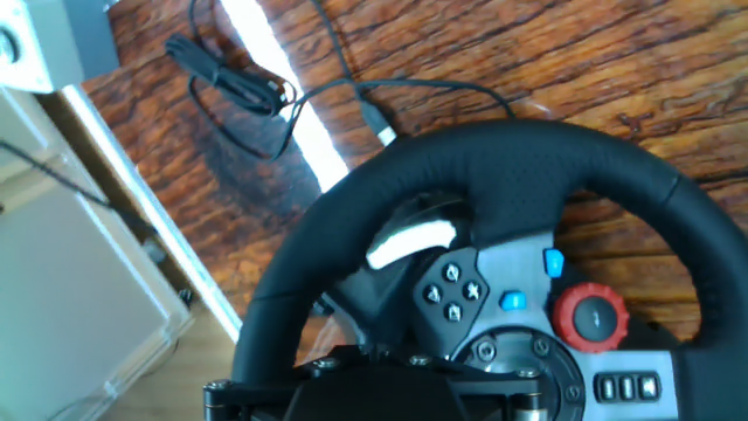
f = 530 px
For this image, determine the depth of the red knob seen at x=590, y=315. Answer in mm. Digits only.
260

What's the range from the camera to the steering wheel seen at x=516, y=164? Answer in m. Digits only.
0.252

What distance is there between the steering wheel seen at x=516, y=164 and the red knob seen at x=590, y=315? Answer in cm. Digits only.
8.3

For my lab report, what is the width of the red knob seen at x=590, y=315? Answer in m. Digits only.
0.036

